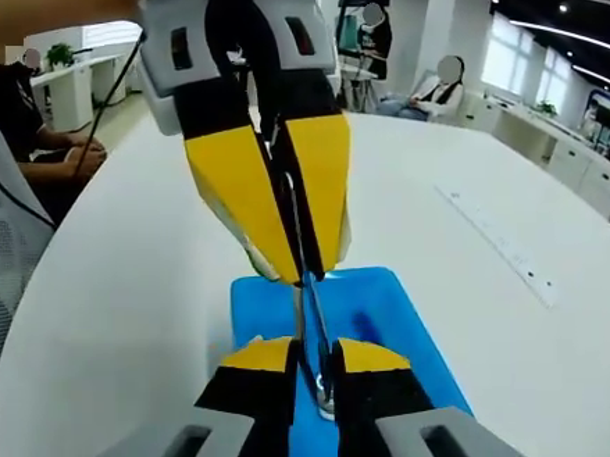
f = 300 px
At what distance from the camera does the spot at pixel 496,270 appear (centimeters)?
31.2 centimeters
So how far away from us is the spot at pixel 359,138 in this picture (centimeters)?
63.9 centimeters
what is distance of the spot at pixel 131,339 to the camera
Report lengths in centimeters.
19.3 centimeters
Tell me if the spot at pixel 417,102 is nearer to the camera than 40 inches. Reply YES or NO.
NO
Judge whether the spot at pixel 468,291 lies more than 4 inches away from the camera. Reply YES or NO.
YES
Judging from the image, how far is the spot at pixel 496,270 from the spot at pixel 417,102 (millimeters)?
2294 millimeters
